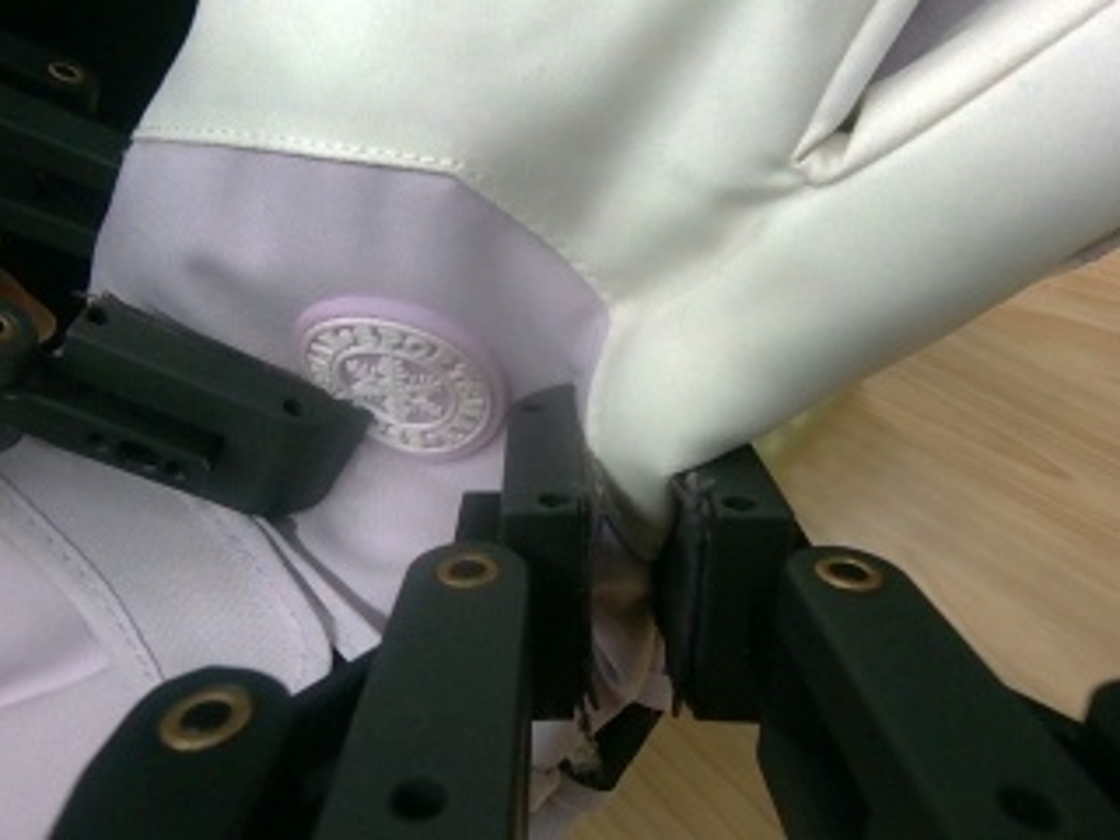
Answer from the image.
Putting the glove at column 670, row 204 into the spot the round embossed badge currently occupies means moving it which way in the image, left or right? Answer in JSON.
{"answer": "left"}

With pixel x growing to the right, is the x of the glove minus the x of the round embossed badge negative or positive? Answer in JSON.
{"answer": "positive"}

